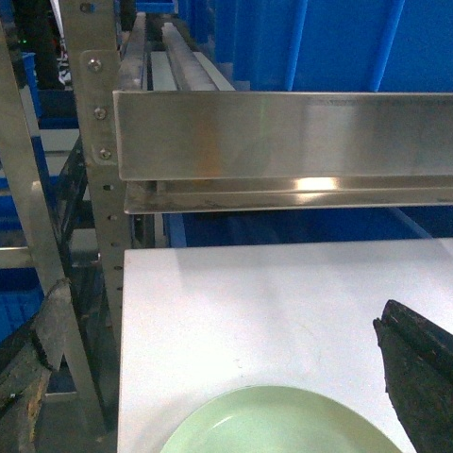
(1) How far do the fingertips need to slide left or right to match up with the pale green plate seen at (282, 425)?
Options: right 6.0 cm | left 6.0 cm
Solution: right 6.0 cm
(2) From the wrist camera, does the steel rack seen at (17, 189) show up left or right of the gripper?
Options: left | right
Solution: left
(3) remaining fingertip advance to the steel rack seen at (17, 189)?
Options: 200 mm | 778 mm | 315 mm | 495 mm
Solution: 315 mm
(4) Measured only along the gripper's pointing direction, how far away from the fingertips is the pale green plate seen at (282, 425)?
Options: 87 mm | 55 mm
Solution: 87 mm
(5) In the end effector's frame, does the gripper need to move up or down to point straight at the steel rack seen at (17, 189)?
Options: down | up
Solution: down
